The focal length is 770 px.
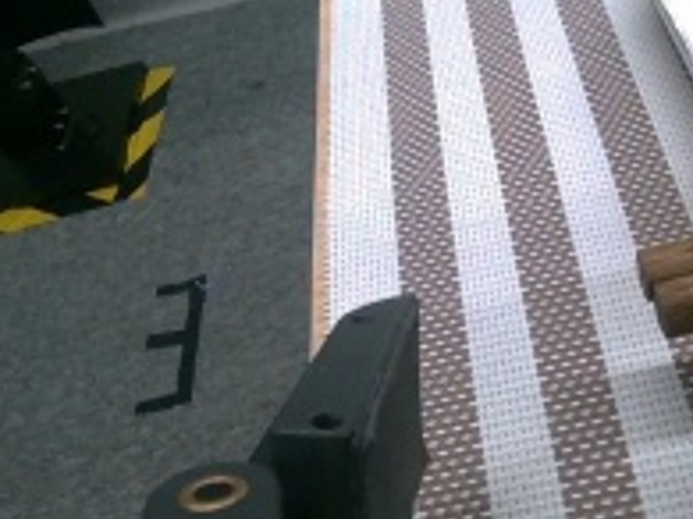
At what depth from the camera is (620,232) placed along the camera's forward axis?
143 mm

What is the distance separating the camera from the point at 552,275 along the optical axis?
0.141 metres

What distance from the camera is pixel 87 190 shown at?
4.059ft

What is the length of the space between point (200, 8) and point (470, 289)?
1476mm

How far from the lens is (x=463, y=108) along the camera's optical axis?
181mm

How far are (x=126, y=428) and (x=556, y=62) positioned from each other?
2.792 ft

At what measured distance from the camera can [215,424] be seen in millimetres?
900

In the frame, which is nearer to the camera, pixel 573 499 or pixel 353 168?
pixel 573 499

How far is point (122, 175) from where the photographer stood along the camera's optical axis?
1253 millimetres

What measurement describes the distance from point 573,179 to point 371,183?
4.5 cm

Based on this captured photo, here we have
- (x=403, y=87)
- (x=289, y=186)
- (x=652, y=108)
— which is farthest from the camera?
(x=289, y=186)

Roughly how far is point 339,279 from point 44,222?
45.90 inches

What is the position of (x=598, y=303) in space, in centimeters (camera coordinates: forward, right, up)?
(13.4, 4.6, -0.8)

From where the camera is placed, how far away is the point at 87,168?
4.173 feet

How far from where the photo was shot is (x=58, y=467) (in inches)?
36.89

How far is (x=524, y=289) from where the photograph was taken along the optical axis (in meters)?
0.141

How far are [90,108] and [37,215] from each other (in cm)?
22.4

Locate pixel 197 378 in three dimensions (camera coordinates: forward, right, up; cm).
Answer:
(95.3, -16.9, -14.2)

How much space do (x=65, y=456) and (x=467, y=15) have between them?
0.864 m

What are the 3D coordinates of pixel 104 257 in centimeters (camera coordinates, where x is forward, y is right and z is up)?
(114.9, -32.1, -0.1)

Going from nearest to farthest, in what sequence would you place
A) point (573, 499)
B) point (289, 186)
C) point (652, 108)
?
point (573, 499) → point (652, 108) → point (289, 186)

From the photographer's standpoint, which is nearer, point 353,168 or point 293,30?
point 353,168

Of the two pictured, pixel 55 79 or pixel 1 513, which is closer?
pixel 1 513
